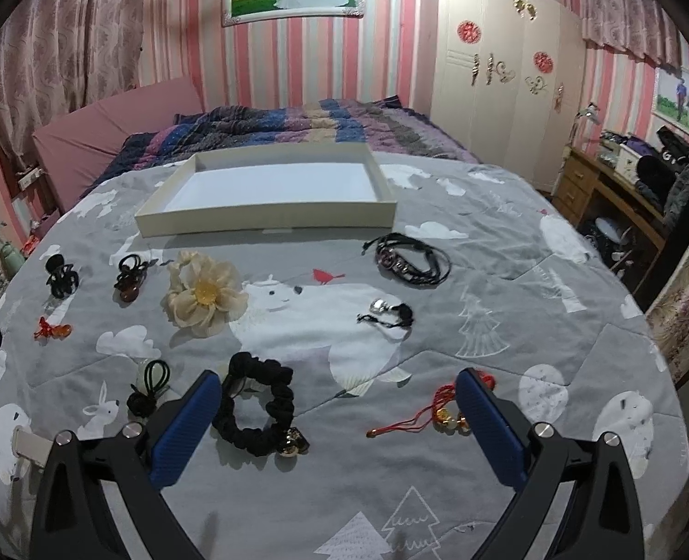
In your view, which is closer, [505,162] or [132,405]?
[132,405]

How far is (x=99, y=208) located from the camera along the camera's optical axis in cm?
37.9

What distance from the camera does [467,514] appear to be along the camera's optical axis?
0.384ft

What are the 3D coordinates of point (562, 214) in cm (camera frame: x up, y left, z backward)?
(54.8, -180.2, -179.4)

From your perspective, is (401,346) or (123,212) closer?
(401,346)

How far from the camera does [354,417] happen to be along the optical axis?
0.556ft

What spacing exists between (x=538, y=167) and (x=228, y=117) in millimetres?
2786

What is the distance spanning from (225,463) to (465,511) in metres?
0.153

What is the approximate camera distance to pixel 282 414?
15.5cm

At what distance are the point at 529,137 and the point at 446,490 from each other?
115.02 inches

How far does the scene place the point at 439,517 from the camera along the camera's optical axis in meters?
0.118

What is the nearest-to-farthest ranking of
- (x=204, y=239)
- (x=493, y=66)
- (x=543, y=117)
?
(x=204, y=239), (x=493, y=66), (x=543, y=117)

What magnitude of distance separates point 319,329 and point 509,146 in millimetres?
2766

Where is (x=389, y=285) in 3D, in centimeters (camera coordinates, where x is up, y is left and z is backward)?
(-0.5, -4.2, -26.1)

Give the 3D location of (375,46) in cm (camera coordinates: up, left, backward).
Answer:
(224.1, -31.6, -203.5)

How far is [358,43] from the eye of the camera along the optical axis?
6.591ft

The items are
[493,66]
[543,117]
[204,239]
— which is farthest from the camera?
[543,117]

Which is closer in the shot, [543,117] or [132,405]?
[132,405]

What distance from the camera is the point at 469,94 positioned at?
183.2 centimetres

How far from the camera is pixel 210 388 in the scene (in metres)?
0.096

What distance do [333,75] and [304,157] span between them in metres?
2.511

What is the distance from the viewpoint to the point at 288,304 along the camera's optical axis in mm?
238

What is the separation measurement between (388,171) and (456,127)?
2136mm
